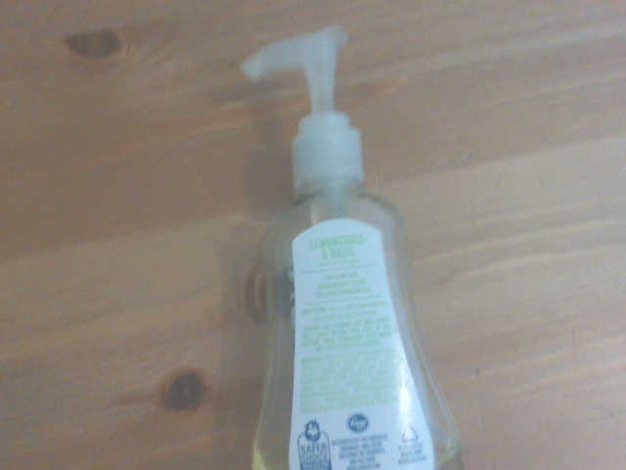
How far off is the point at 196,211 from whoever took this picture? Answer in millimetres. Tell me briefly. About 257 millimetres from the camera.
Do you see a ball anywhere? No
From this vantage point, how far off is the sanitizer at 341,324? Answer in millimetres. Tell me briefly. It's about 206 millimetres away.
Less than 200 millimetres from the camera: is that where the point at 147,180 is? No
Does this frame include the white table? No
